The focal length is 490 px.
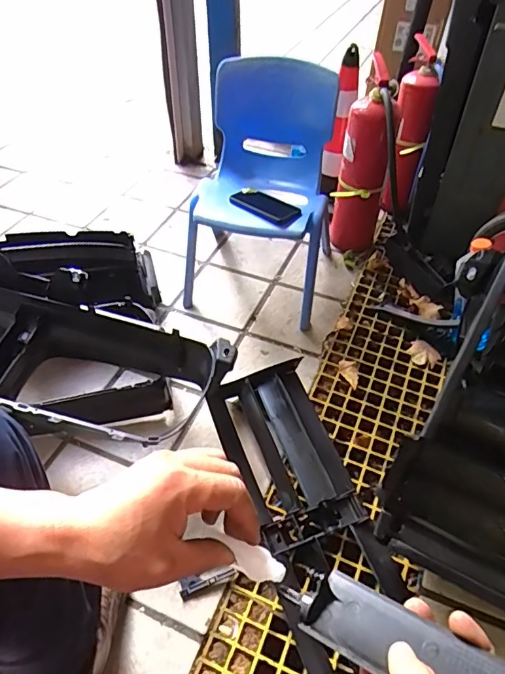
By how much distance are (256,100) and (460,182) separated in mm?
566

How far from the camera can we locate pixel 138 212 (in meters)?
1.605

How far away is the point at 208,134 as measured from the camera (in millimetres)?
2069

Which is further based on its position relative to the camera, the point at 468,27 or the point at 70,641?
the point at 468,27

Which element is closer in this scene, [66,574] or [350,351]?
[66,574]

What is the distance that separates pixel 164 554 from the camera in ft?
1.078

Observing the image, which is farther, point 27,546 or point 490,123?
point 490,123

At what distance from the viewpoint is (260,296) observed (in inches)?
52.43

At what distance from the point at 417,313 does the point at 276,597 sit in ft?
2.563

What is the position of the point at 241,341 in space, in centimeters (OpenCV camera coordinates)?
(-2.7, 1.2, 121.5)

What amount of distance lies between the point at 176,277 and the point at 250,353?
409mm

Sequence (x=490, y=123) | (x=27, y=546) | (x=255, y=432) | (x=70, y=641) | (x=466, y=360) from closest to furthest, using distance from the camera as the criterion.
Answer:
(x=27, y=546), (x=70, y=641), (x=466, y=360), (x=255, y=432), (x=490, y=123)

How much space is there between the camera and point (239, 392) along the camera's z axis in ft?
3.426

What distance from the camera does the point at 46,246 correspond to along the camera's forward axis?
111.8cm

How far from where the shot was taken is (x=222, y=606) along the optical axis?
80.4cm

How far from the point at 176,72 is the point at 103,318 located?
1062 millimetres

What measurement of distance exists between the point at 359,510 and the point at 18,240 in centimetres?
95.1

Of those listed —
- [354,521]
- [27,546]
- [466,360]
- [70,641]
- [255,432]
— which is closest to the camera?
[27,546]

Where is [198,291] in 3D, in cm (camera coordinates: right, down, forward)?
(-14.8, -12.5, 134.1)

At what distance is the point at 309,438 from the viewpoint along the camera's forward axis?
0.952 meters

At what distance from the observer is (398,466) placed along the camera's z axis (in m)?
0.814

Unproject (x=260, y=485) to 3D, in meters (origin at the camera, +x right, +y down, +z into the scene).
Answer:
(0.016, 0.290, 0.950)

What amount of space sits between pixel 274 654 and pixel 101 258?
2.885 ft
